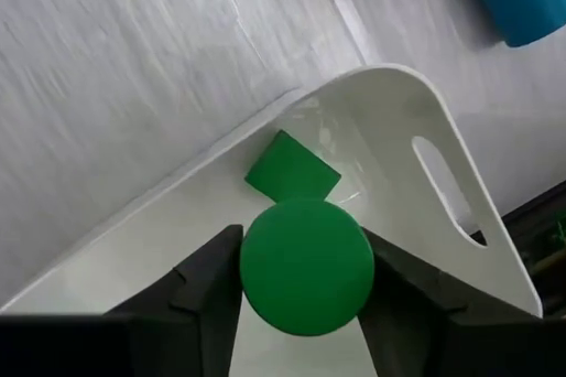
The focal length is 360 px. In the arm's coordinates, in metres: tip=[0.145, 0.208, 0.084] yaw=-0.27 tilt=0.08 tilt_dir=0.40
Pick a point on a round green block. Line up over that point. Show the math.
Round green block: pixel (306, 228)
Where the gripper would land: (300, 239)
Error right in the image ≈ -0.004 m
Error up in the image ≈ 0.017 m
Image right, in the arm's axes = (cos(yaw), sin(yaw)) = (cos(-0.27), sin(-0.27)) = (0.964, -0.267)
Image up, in the arm's axes = (-sin(yaw), cos(yaw)) = (0.267, 0.964)
Move = error right × image right + error up × image up = -0.004 × (0.964, -0.267) + 0.017 × (0.267, 0.964) = (0.001, 0.017) m
Goal = tip + move = (0.145, 0.208) + (0.001, 0.017) = (0.146, 0.225) m
Distance to move = √(0.001² + 0.017²) = 0.017 m
Lined up already (within 0.02 m)? 0.017 < 0.02, so yes
